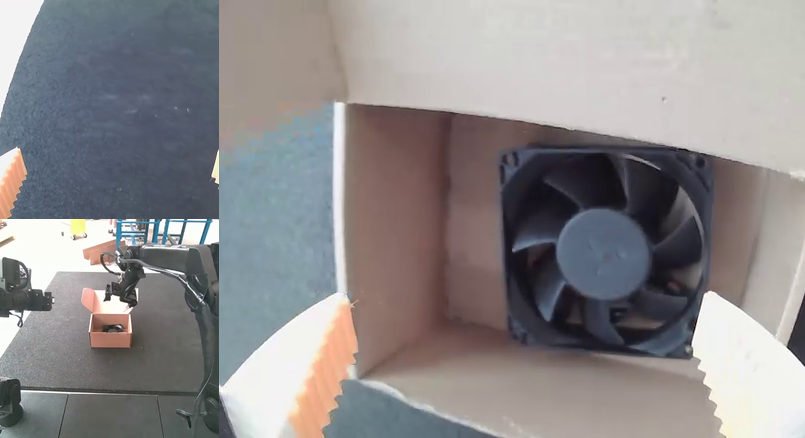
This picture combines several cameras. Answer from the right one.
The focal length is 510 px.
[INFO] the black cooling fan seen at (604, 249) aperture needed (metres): 0.094
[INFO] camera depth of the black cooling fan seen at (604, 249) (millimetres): 217
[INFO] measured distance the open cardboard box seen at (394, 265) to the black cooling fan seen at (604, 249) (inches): 3.8
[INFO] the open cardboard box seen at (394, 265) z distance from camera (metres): 0.230
